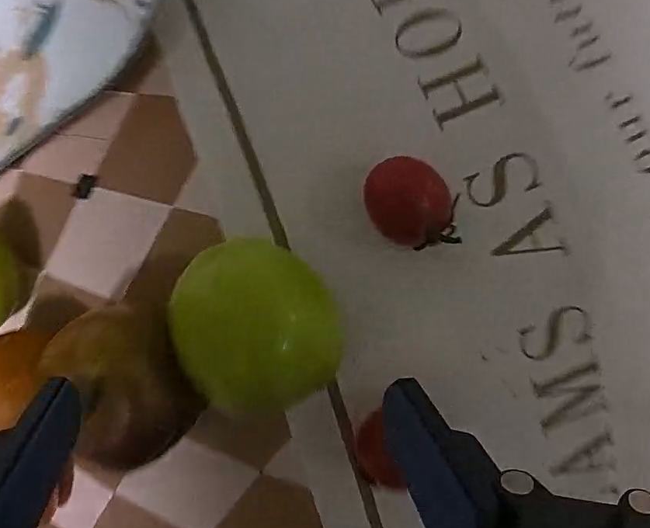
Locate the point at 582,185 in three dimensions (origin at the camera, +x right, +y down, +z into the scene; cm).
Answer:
(9.6, -2.8, 15.7)

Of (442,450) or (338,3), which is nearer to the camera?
(442,450)

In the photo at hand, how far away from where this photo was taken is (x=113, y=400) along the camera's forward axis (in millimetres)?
142

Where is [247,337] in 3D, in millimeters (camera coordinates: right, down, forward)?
(-23, 22, 139)

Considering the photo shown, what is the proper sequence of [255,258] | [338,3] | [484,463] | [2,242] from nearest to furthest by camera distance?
[484,463]
[255,258]
[338,3]
[2,242]

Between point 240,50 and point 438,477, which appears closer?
point 438,477

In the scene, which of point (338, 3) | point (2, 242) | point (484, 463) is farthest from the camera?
point (2, 242)

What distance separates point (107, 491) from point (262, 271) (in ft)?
0.496

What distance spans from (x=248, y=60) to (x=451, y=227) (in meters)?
0.105

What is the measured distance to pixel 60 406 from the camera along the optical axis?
0.088 metres

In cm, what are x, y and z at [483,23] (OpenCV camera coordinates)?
(6.6, -9.1, 16.3)

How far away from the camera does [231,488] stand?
0.186m

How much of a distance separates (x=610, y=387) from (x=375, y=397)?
92 millimetres

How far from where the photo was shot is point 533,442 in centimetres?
16.0

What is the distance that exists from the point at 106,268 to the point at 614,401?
0.724 feet

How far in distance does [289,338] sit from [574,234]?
108 mm

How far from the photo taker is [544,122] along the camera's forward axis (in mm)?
159

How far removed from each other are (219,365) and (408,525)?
103 mm

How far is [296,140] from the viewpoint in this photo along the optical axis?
0.181 meters

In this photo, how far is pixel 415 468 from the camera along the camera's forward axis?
0.303ft

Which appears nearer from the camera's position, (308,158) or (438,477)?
(438,477)

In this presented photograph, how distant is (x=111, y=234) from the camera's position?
200mm

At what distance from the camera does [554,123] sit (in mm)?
159
